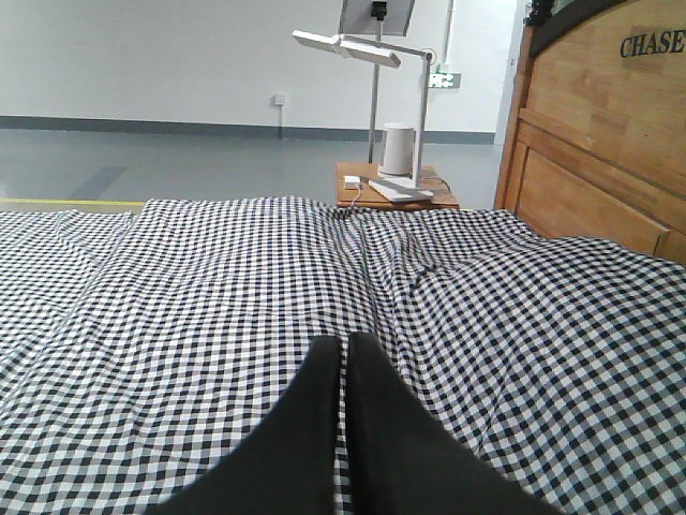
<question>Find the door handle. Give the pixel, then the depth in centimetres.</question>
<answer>Not in frame</answer>
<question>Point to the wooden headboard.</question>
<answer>(600, 150)</answer>
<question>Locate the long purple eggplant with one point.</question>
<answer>Not in frame</answer>
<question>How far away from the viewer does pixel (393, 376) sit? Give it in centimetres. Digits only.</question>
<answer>9.4</answer>
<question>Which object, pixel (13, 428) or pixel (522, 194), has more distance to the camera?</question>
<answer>pixel (522, 194)</answer>
